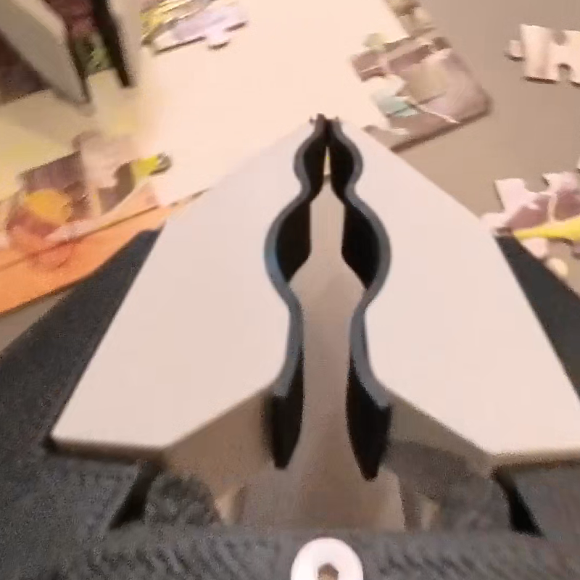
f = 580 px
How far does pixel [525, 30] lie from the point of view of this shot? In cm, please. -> 23.8 centimeters
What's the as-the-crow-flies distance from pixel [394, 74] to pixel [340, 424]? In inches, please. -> 5.5 inches
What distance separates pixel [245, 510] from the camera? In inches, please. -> 7.2 inches
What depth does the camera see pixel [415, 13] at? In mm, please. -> 242 millimeters
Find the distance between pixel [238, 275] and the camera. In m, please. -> 0.089 meters
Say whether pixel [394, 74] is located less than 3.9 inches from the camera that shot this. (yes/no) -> no
